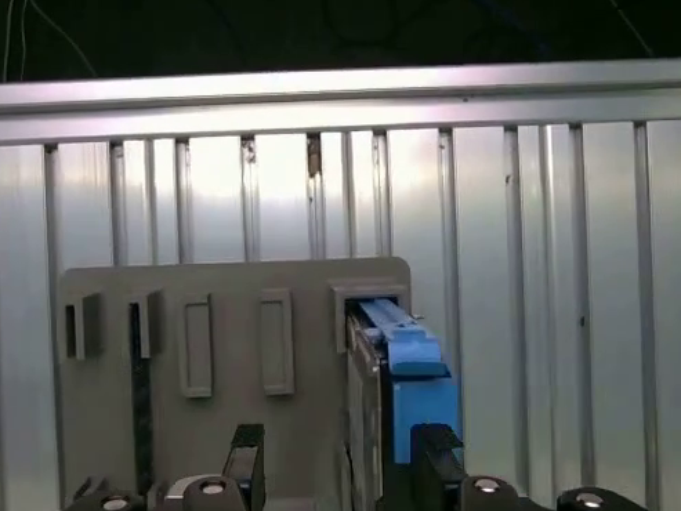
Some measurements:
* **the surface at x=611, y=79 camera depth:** 335 millimeters
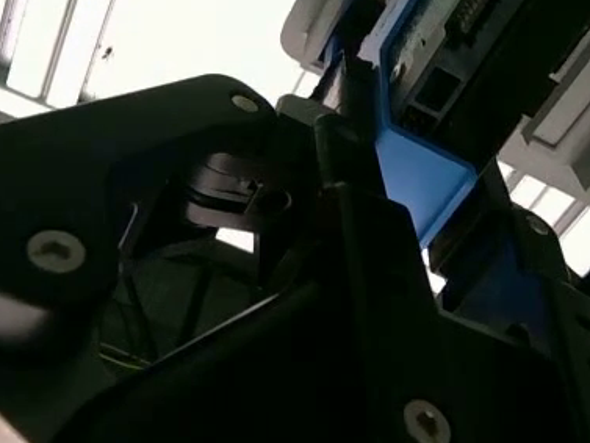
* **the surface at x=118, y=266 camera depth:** 70 millimeters
